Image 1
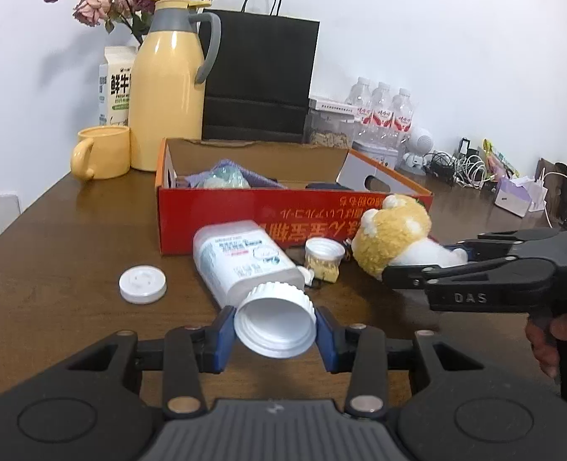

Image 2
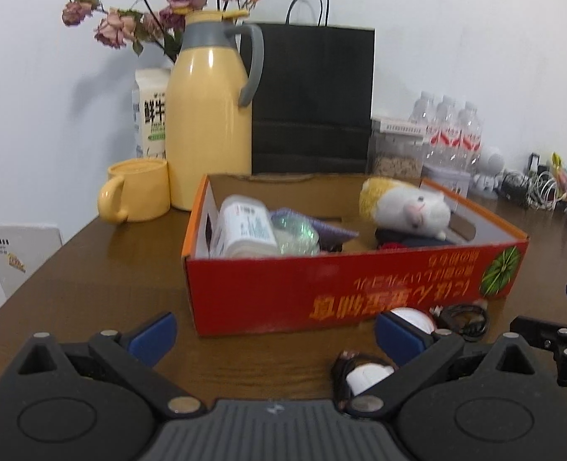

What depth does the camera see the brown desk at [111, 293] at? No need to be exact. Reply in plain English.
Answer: Roughly 27 cm.
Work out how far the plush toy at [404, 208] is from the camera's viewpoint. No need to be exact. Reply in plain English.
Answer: The plush toy at [404, 208] sits about 30 cm away.
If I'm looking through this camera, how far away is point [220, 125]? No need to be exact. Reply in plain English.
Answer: 42 cm from the camera.
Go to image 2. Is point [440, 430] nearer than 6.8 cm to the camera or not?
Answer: yes
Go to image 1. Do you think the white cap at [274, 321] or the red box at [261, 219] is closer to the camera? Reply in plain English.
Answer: The white cap, by the look of it.
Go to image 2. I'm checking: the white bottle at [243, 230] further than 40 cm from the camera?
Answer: no
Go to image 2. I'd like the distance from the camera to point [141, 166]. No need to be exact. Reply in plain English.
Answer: It's roughly 46 cm from the lens.
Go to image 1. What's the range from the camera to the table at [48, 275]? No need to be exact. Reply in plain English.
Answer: 23 cm.
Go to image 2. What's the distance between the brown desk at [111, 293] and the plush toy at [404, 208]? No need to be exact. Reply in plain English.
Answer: Estimated: 30 cm.
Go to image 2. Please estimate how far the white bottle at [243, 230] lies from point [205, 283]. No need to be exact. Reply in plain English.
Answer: 5 cm
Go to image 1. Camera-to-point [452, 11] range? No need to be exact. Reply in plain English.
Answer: Depth: 66 cm.
